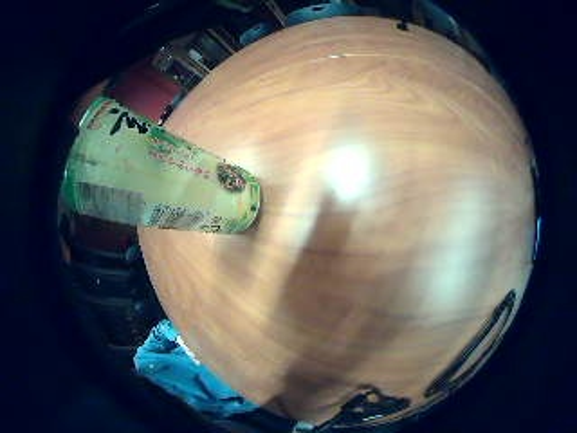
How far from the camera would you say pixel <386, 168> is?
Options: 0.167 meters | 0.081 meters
0.081 meters

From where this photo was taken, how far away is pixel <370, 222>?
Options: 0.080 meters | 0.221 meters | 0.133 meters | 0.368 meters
0.080 meters

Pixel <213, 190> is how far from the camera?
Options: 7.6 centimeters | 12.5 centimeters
7.6 centimeters

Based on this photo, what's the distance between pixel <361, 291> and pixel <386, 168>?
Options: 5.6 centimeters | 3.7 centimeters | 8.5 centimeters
8.5 centimeters

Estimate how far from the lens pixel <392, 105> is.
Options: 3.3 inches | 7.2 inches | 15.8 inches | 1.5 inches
3.3 inches

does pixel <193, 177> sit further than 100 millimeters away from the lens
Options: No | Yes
No

